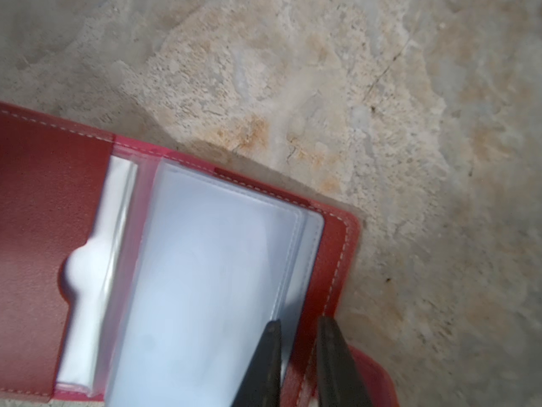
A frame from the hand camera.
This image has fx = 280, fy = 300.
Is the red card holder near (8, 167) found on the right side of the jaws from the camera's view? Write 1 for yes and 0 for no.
0
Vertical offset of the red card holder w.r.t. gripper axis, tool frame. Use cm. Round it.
up 4
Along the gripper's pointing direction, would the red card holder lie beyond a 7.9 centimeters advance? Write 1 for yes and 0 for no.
0
